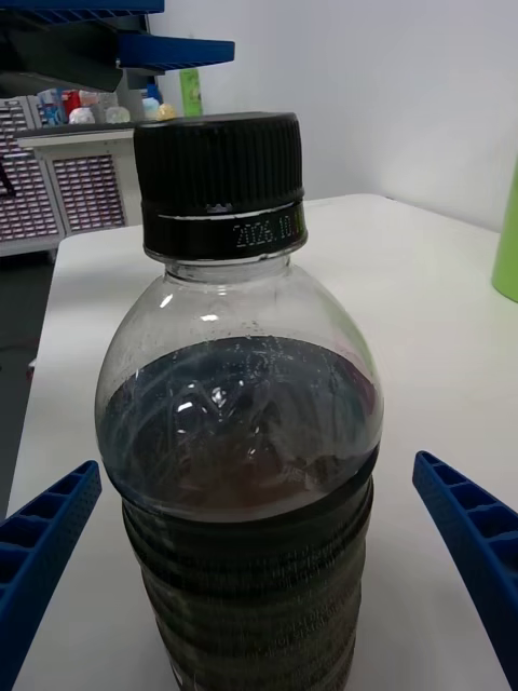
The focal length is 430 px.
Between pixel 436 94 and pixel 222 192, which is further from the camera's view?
pixel 436 94

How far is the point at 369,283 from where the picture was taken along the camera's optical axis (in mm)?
466

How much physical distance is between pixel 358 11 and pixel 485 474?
886 millimetres

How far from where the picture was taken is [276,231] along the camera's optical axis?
0.263 feet

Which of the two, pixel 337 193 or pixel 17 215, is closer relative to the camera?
pixel 337 193

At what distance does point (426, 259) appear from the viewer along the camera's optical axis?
0.522 metres

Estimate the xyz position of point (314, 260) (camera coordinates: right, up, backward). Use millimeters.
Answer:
(76, 112, -539)

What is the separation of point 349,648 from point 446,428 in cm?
16.2

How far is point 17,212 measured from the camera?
2.929 metres

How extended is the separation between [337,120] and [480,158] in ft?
1.379

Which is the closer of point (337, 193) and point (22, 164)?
point (337, 193)

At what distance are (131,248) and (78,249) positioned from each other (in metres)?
0.086

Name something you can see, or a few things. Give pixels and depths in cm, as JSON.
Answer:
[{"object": "bottle", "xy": [243, 432], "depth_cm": 8.2}]

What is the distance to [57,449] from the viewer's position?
27.0cm

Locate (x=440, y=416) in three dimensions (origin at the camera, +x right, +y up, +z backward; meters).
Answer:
(0.121, -0.044, -0.275)

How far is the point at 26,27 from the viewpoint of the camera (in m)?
0.259

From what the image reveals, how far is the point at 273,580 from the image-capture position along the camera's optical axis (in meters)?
0.092

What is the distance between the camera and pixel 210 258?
0.082m
